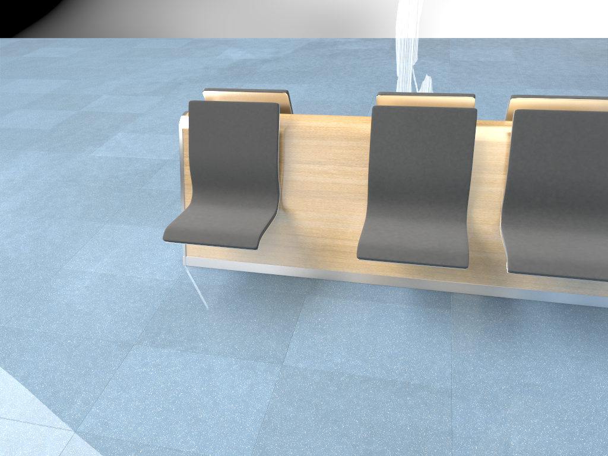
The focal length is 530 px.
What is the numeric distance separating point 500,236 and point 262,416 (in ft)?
4.70

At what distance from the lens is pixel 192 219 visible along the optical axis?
2698 mm

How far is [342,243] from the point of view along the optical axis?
2.81 m

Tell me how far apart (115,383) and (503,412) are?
1.65 metres

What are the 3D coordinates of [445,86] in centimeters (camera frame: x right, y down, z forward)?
(146, -146, 544)

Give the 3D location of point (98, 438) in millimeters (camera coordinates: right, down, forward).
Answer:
(-821, 840, 2100)

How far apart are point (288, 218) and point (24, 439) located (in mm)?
1557

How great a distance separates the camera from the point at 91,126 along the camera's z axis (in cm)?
501

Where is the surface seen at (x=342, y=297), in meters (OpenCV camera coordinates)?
(0.20, 0.36, 2.74)

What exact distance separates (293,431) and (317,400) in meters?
0.18

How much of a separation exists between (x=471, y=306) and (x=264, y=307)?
1043 mm

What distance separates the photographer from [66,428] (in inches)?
84.6

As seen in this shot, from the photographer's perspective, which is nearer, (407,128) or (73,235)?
(407,128)

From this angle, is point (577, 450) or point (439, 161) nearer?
point (577, 450)

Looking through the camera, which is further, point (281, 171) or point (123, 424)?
point (281, 171)

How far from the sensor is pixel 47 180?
409 centimetres

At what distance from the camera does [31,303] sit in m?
2.83

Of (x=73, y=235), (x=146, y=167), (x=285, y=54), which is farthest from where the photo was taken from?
(x=285, y=54)

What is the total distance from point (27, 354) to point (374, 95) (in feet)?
13.0

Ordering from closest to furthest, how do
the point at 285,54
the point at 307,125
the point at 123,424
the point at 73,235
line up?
the point at 123,424 < the point at 307,125 < the point at 73,235 < the point at 285,54

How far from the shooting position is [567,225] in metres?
2.48

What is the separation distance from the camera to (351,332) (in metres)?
2.53

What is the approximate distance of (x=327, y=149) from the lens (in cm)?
271
